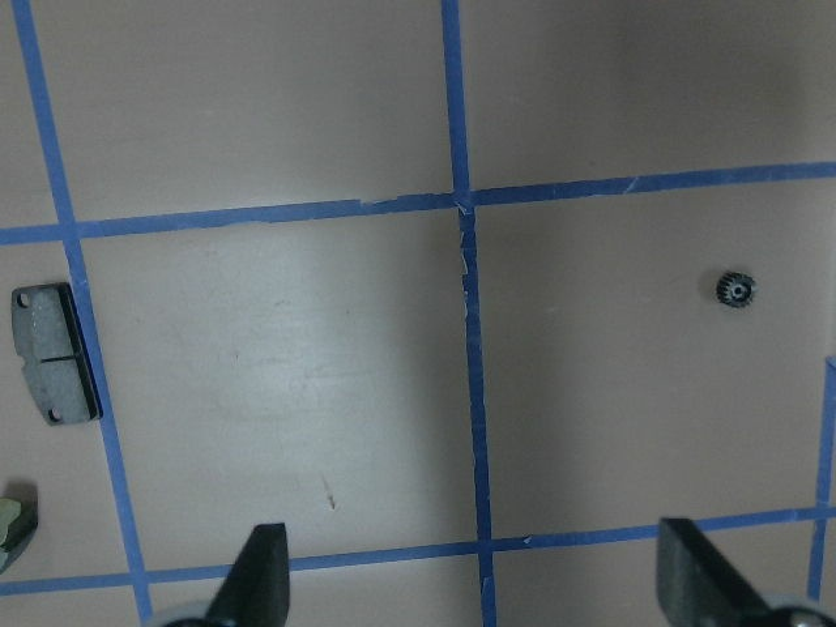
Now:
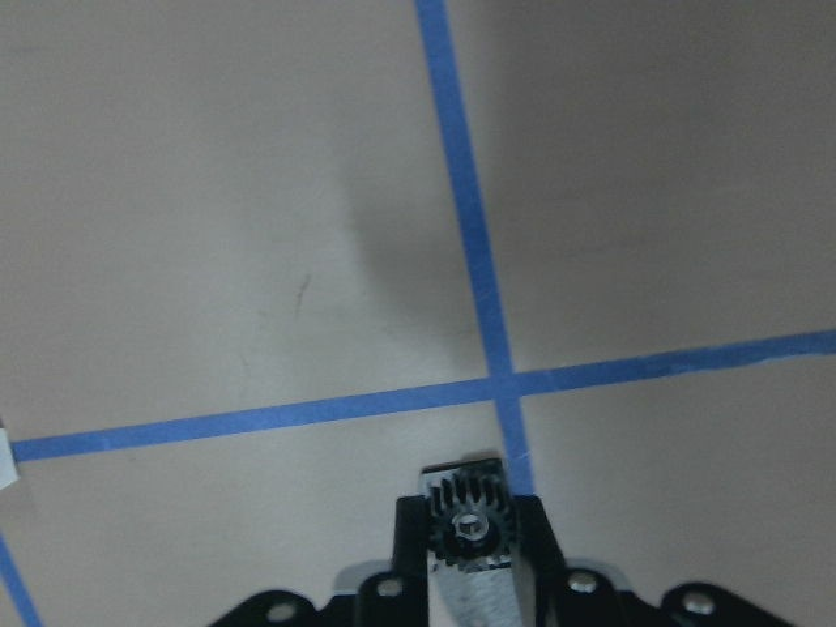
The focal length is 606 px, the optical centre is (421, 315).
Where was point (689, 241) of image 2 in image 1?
[180, 141]
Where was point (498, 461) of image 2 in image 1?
[69, 284]
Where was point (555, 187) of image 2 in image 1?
[93, 98]
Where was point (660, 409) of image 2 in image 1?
[175, 254]
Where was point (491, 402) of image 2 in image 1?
[63, 242]
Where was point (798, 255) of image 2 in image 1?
[248, 156]
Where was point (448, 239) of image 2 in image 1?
[27, 127]
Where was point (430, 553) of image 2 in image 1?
on the gripper
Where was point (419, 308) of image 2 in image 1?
[11, 172]
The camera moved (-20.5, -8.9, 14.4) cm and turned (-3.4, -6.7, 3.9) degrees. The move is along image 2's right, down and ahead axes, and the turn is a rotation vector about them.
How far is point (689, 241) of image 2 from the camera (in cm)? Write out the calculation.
Same point in image 1: (180, 141)
Lens distortion: small
With the camera's turn undone = (180, 141) rotated by (3.4, 6.7, -3.9) degrees = (243, 123)
Disparity in x = 243 - 689 = -446 px
Pixels from centre = 243 - 421 = -178 px
Depth = (focal length · move right - pixels from centre · move ahead) / disparity = (606 · (-20.5) - (-178) · 14.4) / (-446) = (-12423 - (-2563.2)) / (-446) = -9859.8 / (-446) = 22.1 cm
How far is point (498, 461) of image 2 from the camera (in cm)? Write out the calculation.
Same point in image 1: (69, 284)
Lens distortion: small
With the camera's turn undone = (69, 284) rotated by (3.4, 6.7, -3.9) degrees = (155, 271)
Disparity in x = 155 - 498 = -343 px
Pixels from centre = 155 - 421 = -266 px
Depth = (focal length · move right - pixels from centre · move ahead) / disparity = (606 · (-20.5) - (-266) · 14.4) / (-343) = (-12423 - (-3830.4)) / (-343) = -8592.6 / (-343) = 25.1 cm
